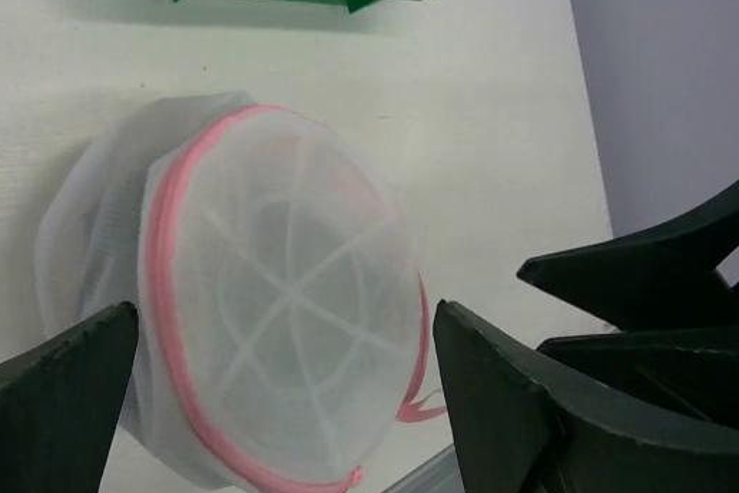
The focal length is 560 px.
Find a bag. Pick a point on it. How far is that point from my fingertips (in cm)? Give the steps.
Where the fingertips would meet: pixel (293, 310), depth ≈ 14.8 cm
Bag: pixel (224, 214), depth ≈ 22.0 cm
Forward = object depth − fingertip depth = 22.0 − 14.8 = 7.2 cm
Right of the fingertips ≈ -3.1 cm
Down from the fingertips ≈ -2.6 cm
Straight-line distance = √(forward² + right² + down²) = √(7.2² + (-3.1)² + (-2.6)²) = 8.3 cm
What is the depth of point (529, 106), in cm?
61.1
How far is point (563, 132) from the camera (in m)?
0.659
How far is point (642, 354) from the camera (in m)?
0.213
